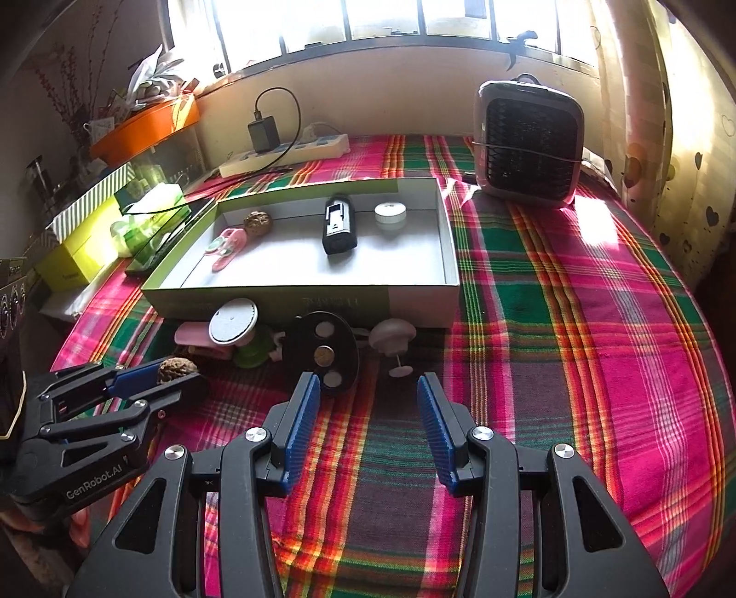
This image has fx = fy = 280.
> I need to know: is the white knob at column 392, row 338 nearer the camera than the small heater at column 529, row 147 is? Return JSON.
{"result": true}
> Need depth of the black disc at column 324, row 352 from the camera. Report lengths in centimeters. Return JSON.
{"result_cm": 13.6}
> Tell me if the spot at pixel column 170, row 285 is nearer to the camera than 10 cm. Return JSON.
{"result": false}
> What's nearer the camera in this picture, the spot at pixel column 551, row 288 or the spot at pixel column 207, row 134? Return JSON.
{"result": "spot at pixel column 551, row 288"}
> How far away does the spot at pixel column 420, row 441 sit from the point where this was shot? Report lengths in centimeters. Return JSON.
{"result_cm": 12.4}
